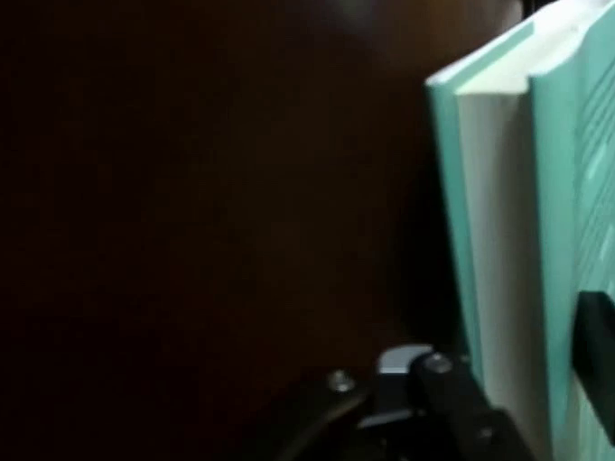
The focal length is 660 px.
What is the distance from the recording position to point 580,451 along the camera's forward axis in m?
0.168

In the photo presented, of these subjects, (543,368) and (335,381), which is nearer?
(335,381)

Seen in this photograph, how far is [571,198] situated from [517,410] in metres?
0.055

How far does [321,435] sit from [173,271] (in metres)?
0.100

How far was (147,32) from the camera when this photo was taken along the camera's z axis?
174 millimetres

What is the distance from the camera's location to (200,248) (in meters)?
0.189

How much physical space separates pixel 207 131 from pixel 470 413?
107 mm

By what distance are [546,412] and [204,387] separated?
10.2cm

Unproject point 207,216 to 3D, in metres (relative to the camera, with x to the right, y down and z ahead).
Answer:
(-0.027, -0.003, 0.185)

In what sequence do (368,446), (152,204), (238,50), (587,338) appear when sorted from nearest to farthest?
1. (368,446)
2. (587,338)
3. (238,50)
4. (152,204)

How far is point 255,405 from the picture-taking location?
0.656 feet

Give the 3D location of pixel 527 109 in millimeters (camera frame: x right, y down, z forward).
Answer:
(45, -25, 131)

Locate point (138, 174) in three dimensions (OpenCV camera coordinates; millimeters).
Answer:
(-45, -15, 188)

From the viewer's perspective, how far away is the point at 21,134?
198mm

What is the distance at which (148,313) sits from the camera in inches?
7.93

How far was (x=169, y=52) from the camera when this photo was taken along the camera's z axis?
0.174 metres

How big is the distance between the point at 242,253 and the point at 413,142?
0.183 ft

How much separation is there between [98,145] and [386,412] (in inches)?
4.54

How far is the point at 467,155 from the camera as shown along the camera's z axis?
14.0 centimetres

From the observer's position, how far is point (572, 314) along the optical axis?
151 mm

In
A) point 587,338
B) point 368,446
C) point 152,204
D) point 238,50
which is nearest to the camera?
point 368,446

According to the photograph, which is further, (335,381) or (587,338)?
(587,338)
